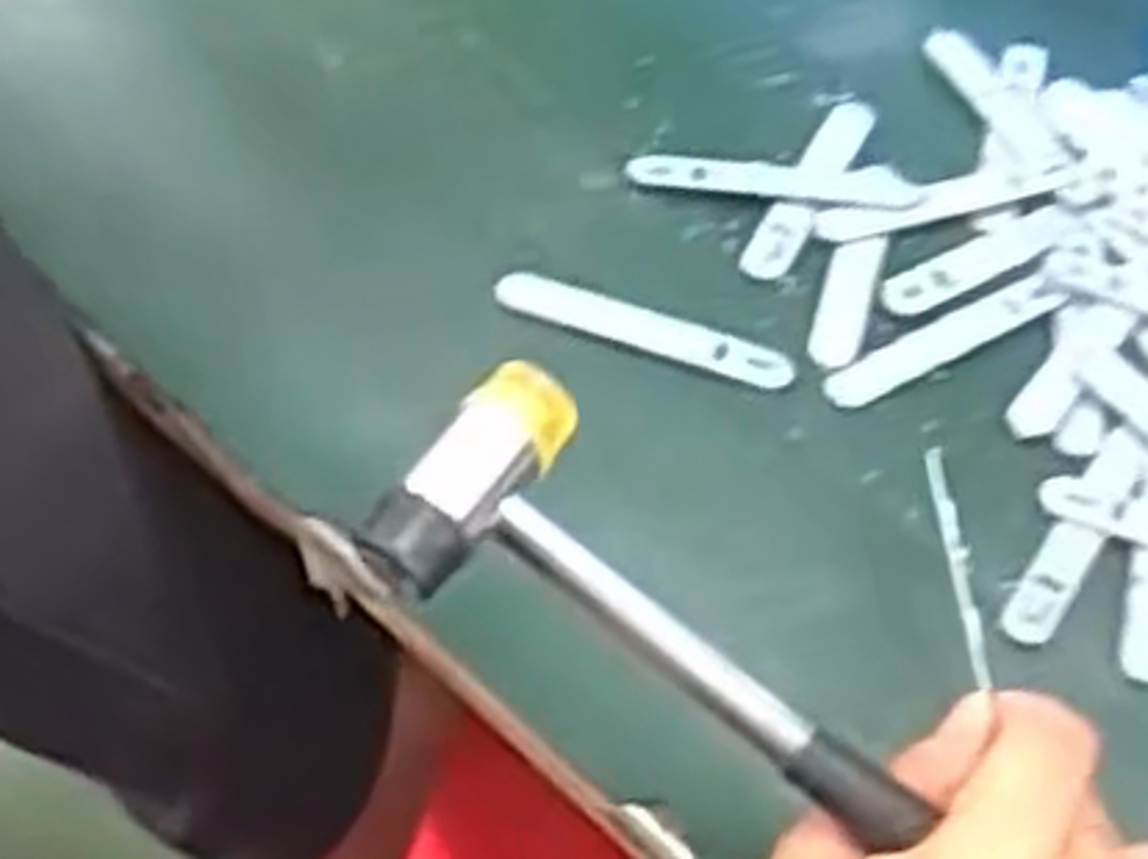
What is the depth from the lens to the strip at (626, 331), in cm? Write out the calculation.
Edge pixels: (495, 285), (795, 377)
Actual size across the line of sight: about 9.9 cm
Apparent size = sqrt((795 - 495)^2 + (377 - 285)^2) = 314 px
Focal length: about 1830 px
Distance from the camera = focal length * actual size / apparent size = 1830 * 9.9 / 314 = 57.7 cm
